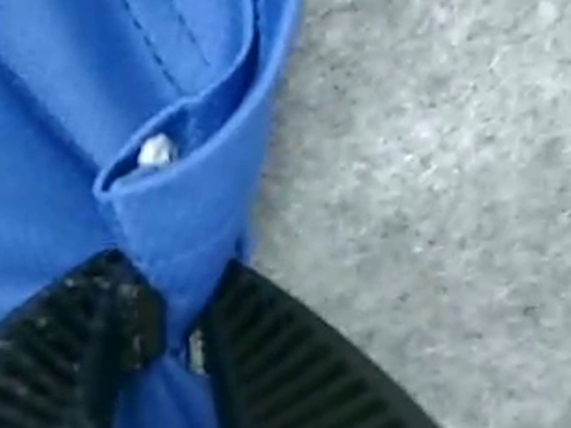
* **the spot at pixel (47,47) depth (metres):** 0.109
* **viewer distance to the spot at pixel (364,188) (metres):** 0.126
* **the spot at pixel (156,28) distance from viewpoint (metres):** 0.110
